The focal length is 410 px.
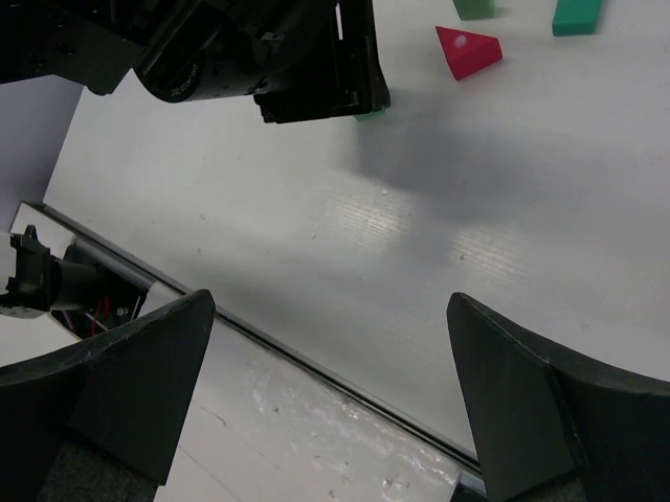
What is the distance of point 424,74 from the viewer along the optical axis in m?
0.377

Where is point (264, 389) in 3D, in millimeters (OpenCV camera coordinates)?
(-78, 139, 401)

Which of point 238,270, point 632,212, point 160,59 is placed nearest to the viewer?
point 160,59

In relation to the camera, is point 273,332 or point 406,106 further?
point 273,332

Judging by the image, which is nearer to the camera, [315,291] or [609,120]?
[609,120]

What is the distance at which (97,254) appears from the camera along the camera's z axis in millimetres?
571

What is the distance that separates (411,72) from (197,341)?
0.335 m

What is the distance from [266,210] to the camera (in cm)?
44.3

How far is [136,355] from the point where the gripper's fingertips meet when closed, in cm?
6.8

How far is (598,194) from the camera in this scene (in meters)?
0.293

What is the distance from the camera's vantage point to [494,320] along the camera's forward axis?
0.365 feet

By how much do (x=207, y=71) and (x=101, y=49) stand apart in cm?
4.8

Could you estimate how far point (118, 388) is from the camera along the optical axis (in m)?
0.090

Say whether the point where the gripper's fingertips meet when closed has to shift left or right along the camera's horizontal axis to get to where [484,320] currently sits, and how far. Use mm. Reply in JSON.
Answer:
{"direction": "right", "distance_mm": 44}

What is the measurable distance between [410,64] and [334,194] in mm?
142

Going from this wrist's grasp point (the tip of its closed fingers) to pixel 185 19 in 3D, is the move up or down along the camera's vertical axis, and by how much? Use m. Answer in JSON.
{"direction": "up", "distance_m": 0.120}

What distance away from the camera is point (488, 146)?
337 mm

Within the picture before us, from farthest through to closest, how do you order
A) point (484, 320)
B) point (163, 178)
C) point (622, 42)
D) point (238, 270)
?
1. point (163, 178)
2. point (238, 270)
3. point (622, 42)
4. point (484, 320)

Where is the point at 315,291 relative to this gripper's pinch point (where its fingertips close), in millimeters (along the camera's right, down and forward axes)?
(-22, 23, 248)

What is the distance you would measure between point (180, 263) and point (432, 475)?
360 millimetres

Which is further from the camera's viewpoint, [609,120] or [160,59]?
[609,120]

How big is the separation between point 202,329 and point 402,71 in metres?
0.332

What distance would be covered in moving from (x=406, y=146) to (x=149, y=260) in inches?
14.21

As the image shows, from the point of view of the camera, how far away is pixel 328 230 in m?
0.400

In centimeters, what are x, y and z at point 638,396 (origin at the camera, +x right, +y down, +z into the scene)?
(3.8, 1.9, 5.3)

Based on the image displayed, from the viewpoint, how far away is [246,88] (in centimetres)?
23.1

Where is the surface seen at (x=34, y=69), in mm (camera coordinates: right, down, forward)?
(-125, -72, 164)
